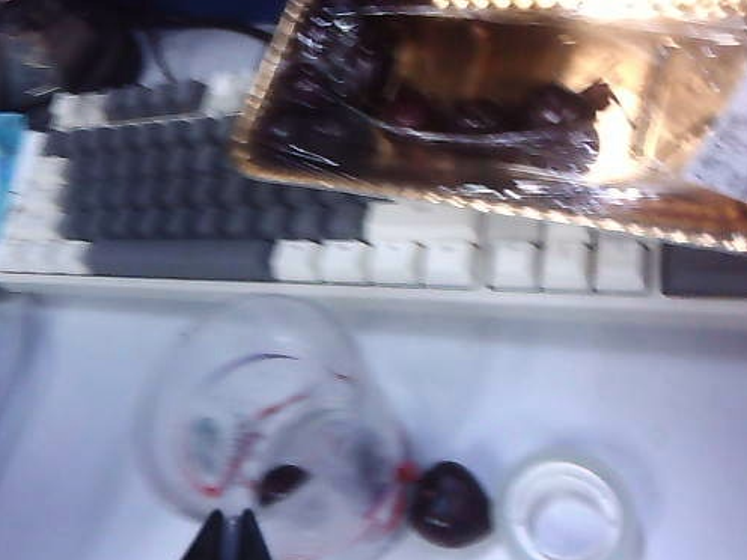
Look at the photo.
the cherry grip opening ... 3cm
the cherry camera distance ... 25cm
